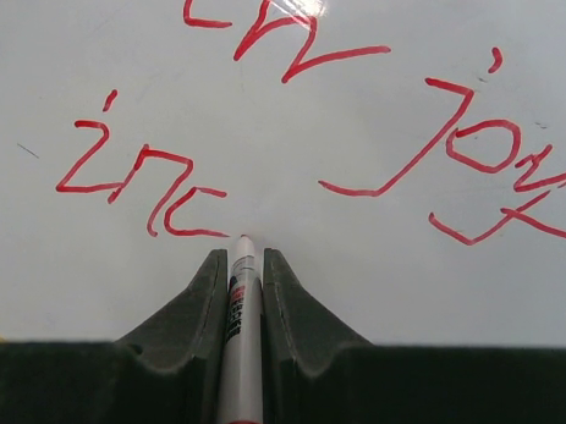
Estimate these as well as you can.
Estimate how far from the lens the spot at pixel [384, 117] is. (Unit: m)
Roughly 0.174m
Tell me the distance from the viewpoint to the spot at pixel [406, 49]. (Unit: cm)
Roughly 16.6cm
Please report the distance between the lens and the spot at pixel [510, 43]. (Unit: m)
Roughly 0.161m
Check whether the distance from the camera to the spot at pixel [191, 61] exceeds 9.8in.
No
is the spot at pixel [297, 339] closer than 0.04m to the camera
No
